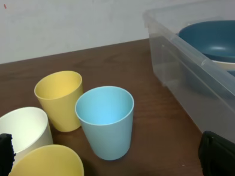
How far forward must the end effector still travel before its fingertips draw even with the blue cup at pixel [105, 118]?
17.0cm
